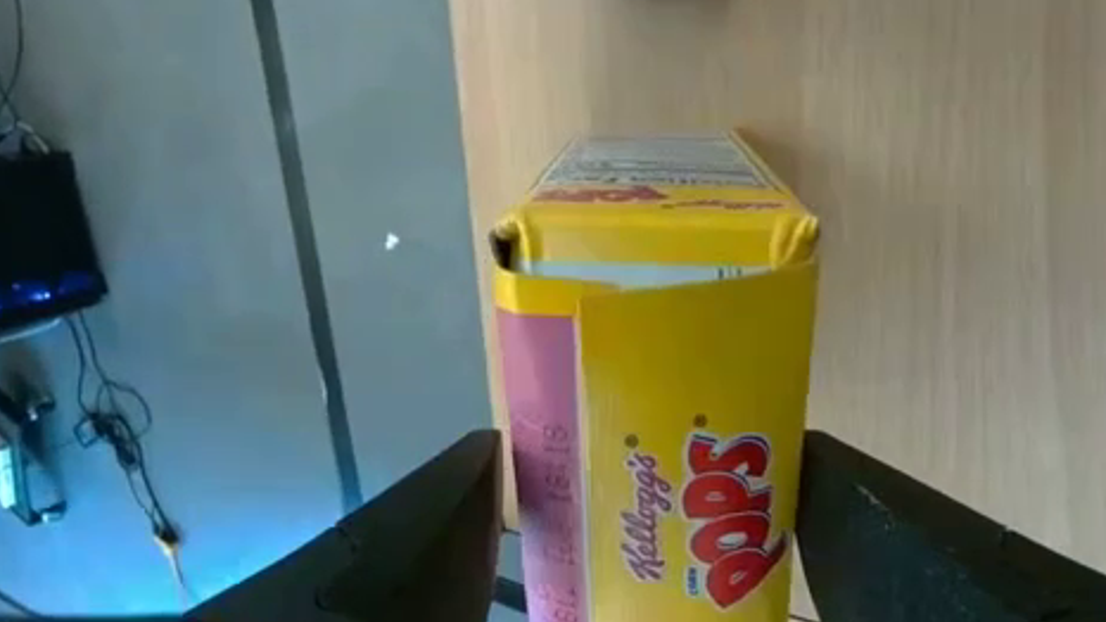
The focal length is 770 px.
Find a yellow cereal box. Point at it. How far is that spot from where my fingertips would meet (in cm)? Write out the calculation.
Where the fingertips would meet: pixel (657, 468), depth ≈ 11.0 cm
Yellow cereal box: pixel (658, 271), depth ≈ 8.7 cm
Forward = object depth - fingertip depth = 8.7 - 11.0 = -2.3 cm
Right of the fingertips ≈ -0.2 cm
Down from the fingertips ≈ -2.6 cm
Total distance = √(forward² + right² + down²) = √((-2.3)² + (-0.2)² + (-2.6)²) = 3.5 cm
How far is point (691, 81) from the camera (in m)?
0.198
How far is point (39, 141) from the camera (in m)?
2.325
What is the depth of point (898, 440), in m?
0.202
